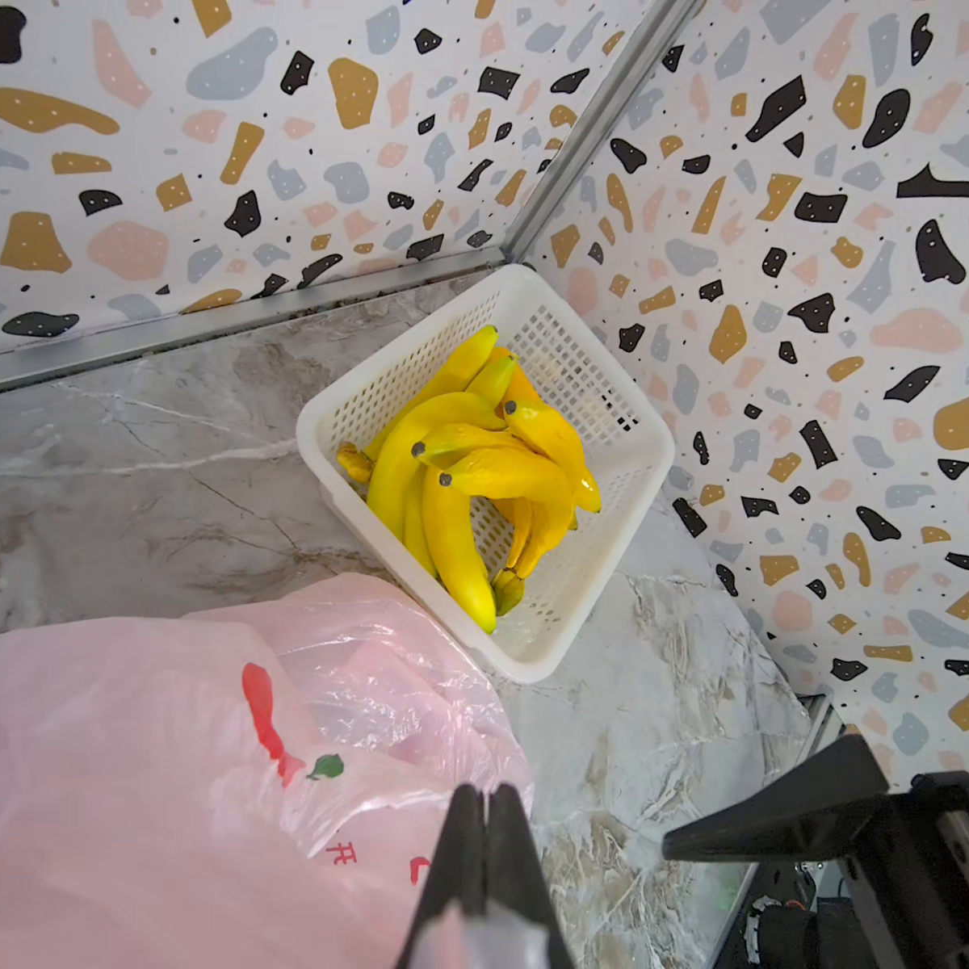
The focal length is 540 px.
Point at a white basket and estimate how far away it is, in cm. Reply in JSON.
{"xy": [562, 336], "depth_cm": 59.1}
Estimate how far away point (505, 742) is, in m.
0.45
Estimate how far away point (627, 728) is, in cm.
55.9
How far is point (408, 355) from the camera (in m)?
0.47
